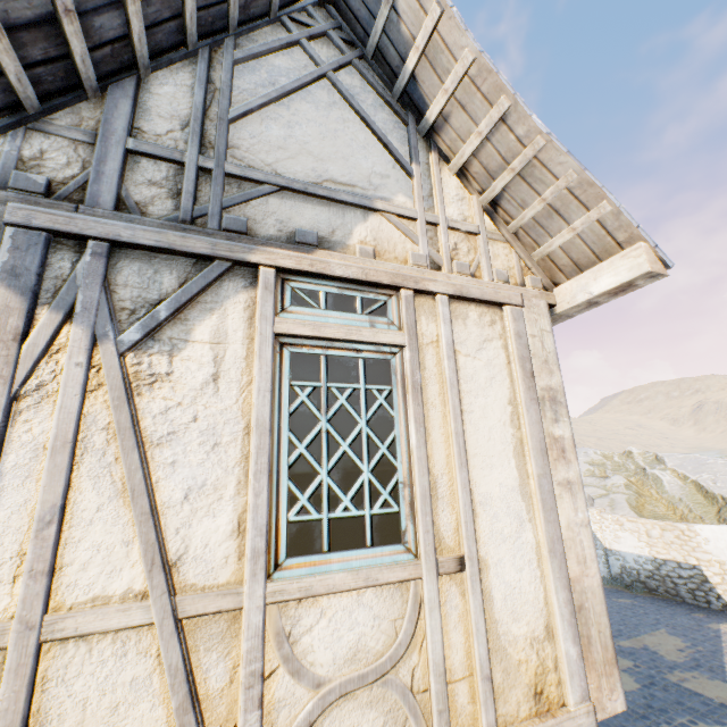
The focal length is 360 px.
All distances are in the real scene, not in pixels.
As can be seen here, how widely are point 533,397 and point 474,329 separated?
696 millimetres

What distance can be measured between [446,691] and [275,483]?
4.89 feet

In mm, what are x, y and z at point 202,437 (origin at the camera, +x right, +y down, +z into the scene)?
(-858, 397, 1939)

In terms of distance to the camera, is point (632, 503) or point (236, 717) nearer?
point (236, 717)

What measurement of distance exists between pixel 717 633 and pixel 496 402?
16364 millimetres

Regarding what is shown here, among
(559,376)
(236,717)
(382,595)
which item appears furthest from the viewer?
(559,376)

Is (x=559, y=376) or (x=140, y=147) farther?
(x=559, y=376)

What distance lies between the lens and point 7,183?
2.03 m

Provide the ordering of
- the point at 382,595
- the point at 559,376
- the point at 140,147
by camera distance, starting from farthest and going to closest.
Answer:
the point at 559,376
the point at 140,147
the point at 382,595

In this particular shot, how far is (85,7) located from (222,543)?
297 centimetres

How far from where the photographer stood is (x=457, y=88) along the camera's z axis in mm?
2998

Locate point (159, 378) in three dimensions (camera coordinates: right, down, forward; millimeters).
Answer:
(-1088, 82, 1940)

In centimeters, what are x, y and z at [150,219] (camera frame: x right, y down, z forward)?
(-130, -88, 221)

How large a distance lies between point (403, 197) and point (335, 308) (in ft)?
4.46

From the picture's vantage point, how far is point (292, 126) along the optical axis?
2881 millimetres

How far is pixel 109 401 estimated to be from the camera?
6.00ft

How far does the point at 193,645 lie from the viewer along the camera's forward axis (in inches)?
66.5

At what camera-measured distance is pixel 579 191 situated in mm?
2900

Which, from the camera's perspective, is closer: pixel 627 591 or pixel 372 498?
pixel 372 498

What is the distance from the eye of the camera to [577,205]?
2.97 meters

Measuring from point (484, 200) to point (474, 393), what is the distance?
6.22 ft

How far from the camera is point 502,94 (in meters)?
2.82

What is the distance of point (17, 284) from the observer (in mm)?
1787
